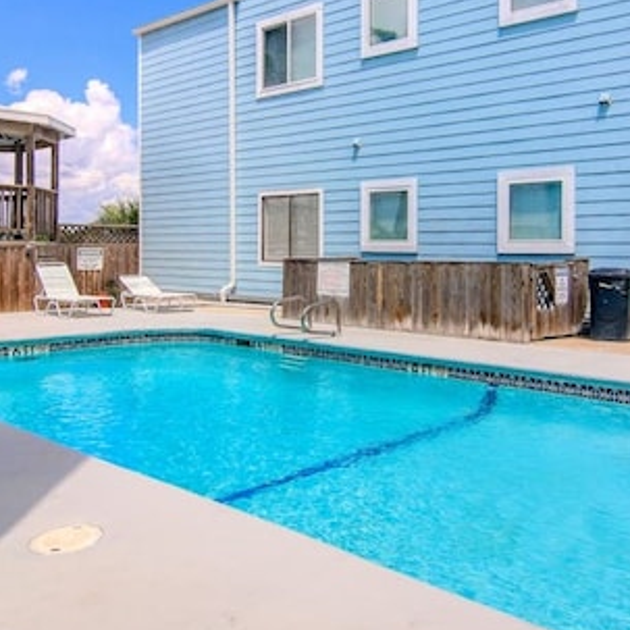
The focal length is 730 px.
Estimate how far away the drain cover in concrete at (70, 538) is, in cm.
299.6
